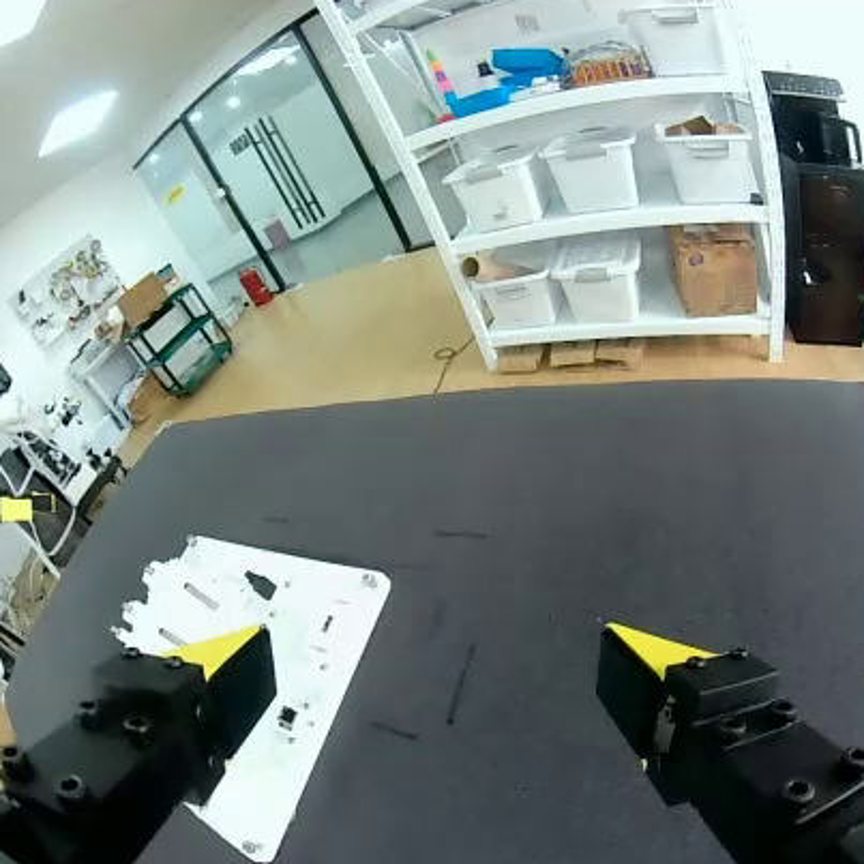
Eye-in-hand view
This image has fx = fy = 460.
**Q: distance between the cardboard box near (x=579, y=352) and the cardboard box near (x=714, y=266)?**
The distance is about 57.7 centimeters.

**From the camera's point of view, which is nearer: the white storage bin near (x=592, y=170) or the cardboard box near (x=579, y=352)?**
That's the white storage bin.

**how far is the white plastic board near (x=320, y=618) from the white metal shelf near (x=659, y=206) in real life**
Just about 130.0 centimeters.

